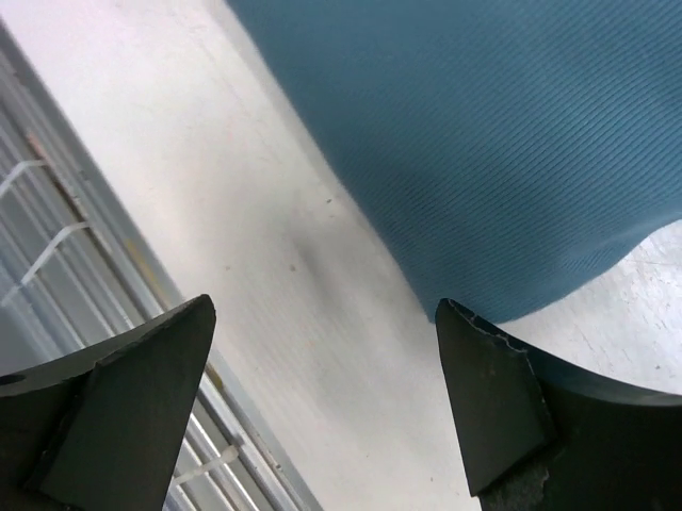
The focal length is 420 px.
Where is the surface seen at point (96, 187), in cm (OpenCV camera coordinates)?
(-14.7, -4.5, 24.8)

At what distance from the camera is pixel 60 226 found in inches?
10.00

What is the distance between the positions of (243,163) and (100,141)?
89 mm

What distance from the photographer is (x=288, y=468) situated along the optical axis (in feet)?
0.790

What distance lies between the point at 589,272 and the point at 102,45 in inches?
9.82

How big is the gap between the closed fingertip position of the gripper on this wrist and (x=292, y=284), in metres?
0.062

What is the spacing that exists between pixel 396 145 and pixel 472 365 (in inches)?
3.53

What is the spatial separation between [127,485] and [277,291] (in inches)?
4.98

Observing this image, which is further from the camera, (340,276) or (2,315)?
(2,315)

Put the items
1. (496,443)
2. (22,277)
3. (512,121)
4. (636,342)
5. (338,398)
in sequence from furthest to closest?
(22,277) > (338,398) > (636,342) > (512,121) > (496,443)

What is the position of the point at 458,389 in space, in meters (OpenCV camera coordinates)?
(0.035, 0.037, 0.122)

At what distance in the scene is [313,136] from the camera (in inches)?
7.34

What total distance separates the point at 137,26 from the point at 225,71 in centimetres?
5.4

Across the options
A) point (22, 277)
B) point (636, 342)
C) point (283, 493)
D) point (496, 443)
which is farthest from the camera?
point (22, 277)

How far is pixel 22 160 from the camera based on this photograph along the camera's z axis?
0.254m

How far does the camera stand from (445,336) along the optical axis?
0.138 m

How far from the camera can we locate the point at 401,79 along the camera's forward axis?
0.509ft

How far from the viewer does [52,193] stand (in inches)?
10.10

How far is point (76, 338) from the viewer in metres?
0.273

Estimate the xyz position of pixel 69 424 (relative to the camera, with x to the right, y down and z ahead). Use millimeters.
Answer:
(-47, 28, 72)

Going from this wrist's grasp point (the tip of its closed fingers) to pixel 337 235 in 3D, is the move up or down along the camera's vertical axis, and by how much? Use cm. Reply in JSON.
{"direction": "up", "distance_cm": 2.9}

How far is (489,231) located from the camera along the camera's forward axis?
154 mm

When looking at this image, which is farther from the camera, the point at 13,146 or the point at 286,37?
the point at 13,146

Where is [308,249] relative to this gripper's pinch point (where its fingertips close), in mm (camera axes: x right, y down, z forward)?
(-9, -22, 52)

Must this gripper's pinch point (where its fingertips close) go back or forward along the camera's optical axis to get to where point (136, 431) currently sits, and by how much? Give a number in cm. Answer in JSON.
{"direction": "back", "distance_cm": 5.4}

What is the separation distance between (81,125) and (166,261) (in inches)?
3.46

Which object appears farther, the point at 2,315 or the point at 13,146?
the point at 2,315
